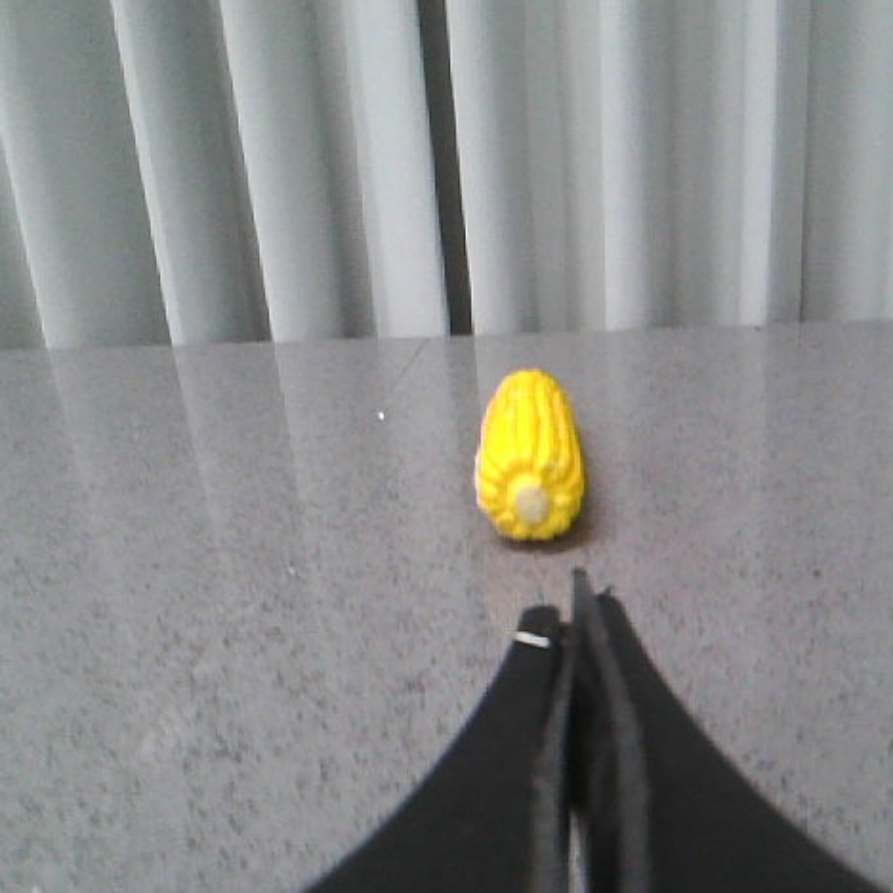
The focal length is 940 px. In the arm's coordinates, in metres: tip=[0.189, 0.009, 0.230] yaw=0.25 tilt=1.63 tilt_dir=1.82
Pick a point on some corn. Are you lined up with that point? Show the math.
Corn: pixel (529, 456)
Spot straight below the gripper: below the image
Offset right in the image ≈ -0.025 m
Offset up in the image ≈ 0.279 m
Image right, in the arm's axes = (cos(yaw), sin(yaw)) = (cos(0.25), sin(0.25)) = (0.969, 0.247)
Image up, in the arm's axes = (-sin(yaw), cos(yaw)) = (-0.247, 0.969)
Move = offset right × image right + offset up × image up = -0.025 × (0.969, 0.247) + 0.279 × (-0.247, 0.969) = (-0.093, 0.264) m
New position = tip + move = (0.189, 0.009) + (-0.093, 0.264) = (0.096, 0.273) m
Distance to move = √((-0.093)² + 0.264²) = 0.280 m
Lined up (within 0.02 m)? 0.280 ≥ 0.02, so no
